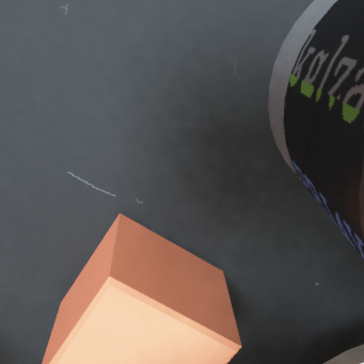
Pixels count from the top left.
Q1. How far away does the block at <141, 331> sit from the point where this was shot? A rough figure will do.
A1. Roughly 10 cm

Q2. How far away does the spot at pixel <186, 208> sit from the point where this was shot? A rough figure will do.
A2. Roughly 12 cm

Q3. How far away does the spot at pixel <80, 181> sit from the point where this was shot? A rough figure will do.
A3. Roughly 12 cm

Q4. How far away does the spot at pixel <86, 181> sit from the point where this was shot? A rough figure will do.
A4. Roughly 12 cm

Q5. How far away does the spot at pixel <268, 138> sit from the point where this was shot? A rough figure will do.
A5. Roughly 12 cm

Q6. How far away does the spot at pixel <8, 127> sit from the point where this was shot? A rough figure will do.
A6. Roughly 11 cm

